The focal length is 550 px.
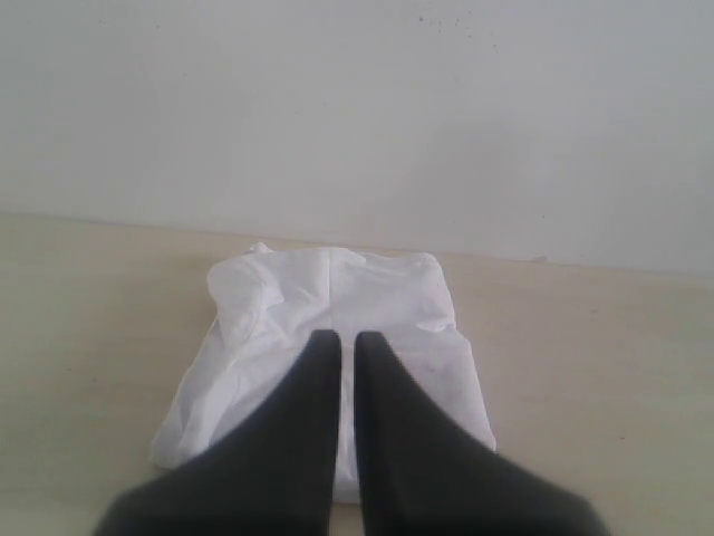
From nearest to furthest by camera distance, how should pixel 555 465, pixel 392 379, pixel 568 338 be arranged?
pixel 392 379
pixel 555 465
pixel 568 338

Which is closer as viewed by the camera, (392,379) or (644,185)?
(392,379)

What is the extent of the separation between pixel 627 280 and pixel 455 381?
40.0 centimetres

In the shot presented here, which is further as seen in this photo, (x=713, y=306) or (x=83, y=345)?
(x=713, y=306)

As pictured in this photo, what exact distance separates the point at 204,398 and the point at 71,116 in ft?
1.40

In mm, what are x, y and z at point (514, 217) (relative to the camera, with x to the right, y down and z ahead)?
(209, -34, 718)

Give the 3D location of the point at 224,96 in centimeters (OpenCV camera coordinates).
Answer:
(-15.1, -17.0, 63.8)

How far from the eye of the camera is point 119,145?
0.67m

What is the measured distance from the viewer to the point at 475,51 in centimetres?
61.7

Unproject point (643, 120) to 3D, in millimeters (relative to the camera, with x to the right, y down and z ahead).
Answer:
(340, -145, 654)

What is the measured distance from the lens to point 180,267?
630mm

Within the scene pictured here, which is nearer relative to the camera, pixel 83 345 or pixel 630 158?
pixel 83 345

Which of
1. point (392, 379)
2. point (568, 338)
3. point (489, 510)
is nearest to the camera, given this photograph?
point (489, 510)

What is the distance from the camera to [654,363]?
1.839 feet

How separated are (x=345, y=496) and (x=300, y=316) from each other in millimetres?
186

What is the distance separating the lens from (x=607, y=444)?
17.48 inches

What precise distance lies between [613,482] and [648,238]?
0.42 m

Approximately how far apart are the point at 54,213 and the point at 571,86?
0.65m

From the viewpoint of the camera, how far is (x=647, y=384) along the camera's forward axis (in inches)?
20.68

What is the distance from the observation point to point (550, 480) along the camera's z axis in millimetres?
397

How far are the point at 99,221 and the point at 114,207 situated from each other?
0.03 meters

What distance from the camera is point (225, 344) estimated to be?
17.96 inches

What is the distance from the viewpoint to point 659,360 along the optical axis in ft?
1.86
